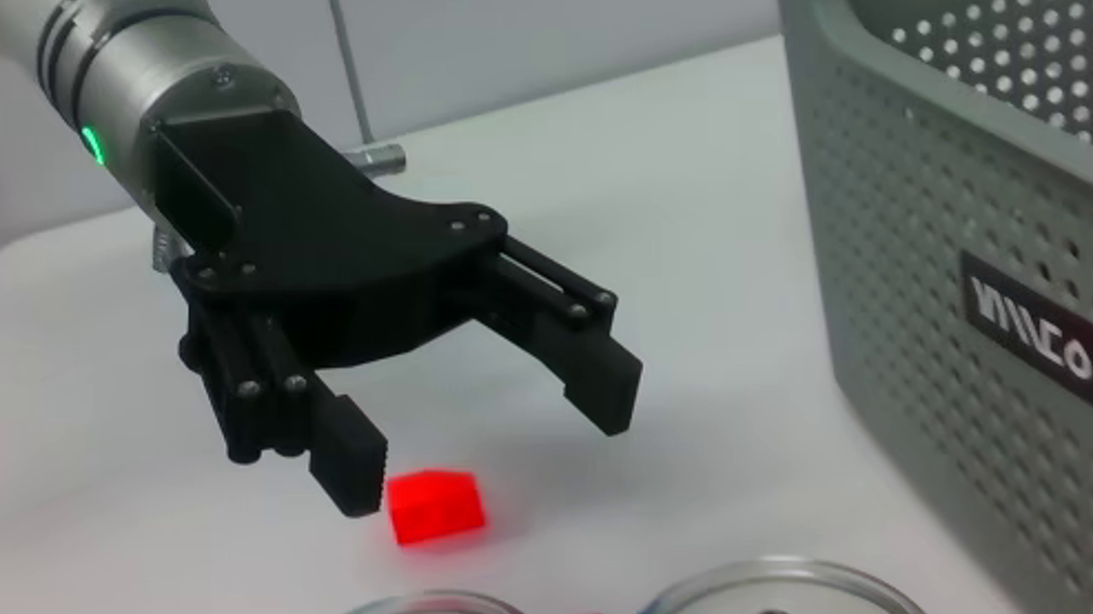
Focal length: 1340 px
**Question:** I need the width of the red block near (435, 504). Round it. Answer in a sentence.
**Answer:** A gripper closing on the red block near (435, 504) needs an opening of about 0.02 meters.

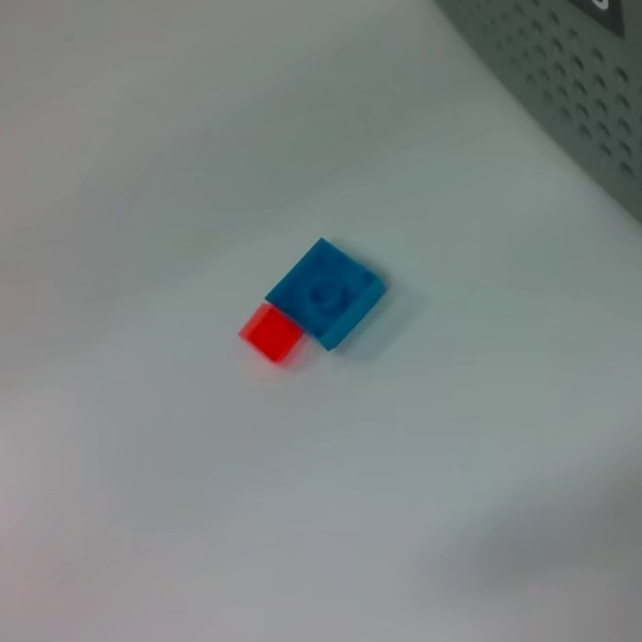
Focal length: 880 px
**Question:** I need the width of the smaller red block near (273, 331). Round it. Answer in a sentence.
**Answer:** A gripper closing on the smaller red block near (273, 331) needs an opening of about 0.02 meters.

